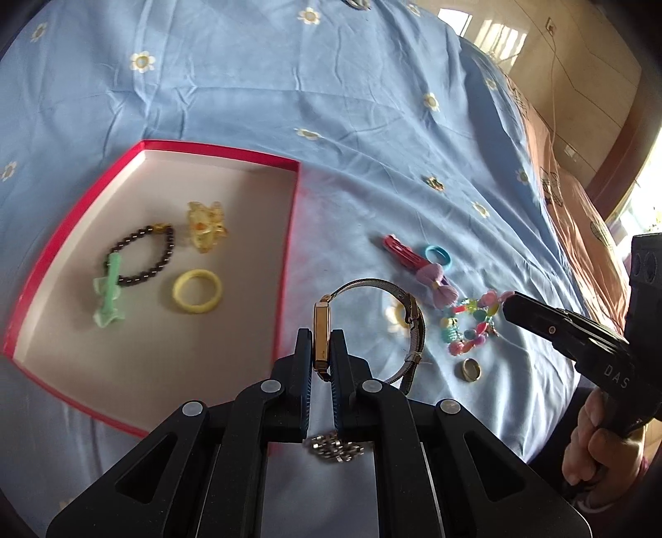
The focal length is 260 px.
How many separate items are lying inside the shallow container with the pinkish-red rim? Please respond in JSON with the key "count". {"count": 4}
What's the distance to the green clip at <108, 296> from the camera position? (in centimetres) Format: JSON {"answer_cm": 13.1}
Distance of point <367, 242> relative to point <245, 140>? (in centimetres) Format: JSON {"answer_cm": 21.2}
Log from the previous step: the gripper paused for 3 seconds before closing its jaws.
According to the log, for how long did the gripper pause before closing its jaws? The gripper paused for 3 seconds.
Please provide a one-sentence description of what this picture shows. A black gripper holds a wristwatch above a blue, flower-patterned cloth on which small accessories are scattered beside a white tray with a pinkish-red rim that holds several more.
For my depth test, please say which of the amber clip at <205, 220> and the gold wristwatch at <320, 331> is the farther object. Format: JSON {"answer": "amber clip"}
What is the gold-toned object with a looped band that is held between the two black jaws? A wristwatch
